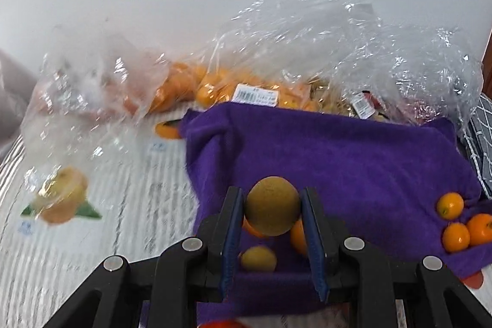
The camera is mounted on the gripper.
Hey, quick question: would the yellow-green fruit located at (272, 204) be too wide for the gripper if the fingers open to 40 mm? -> No
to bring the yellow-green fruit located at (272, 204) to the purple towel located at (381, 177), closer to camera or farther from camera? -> Farther
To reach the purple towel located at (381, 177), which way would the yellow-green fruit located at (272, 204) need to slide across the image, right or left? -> Right
